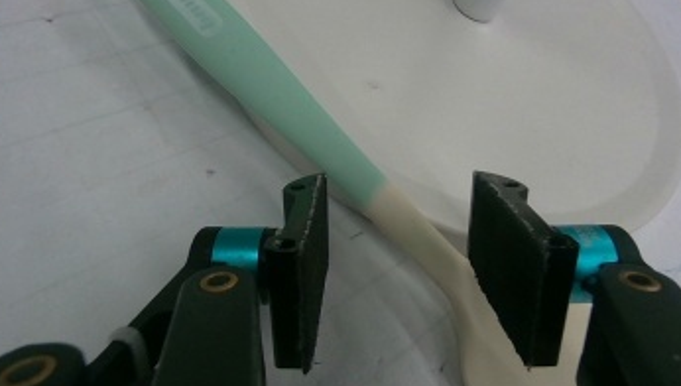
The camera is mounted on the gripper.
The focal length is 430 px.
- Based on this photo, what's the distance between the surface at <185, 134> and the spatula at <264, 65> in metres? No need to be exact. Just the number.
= 0.03
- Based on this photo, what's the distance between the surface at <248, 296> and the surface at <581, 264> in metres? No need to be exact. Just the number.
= 0.06
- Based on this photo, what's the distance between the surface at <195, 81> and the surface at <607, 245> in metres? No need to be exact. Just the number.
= 0.12
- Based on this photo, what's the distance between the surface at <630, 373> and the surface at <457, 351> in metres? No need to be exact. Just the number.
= 0.07
